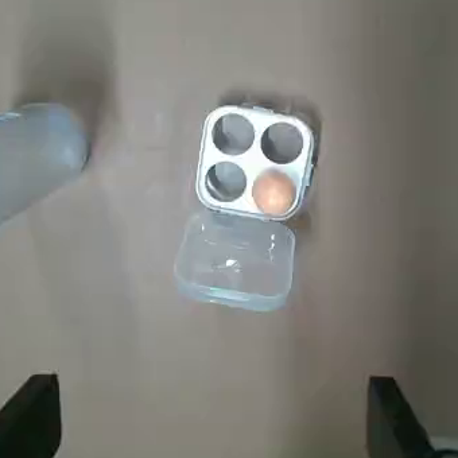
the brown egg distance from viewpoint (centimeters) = 49
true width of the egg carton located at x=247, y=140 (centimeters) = 11
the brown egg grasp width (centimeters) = 4
